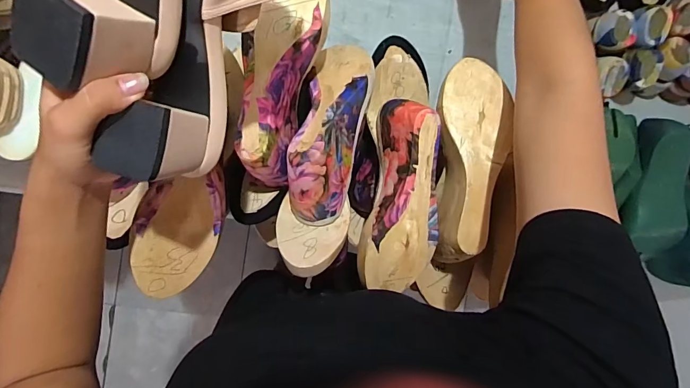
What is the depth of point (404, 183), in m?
0.398
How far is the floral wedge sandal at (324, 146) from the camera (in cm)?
42.1
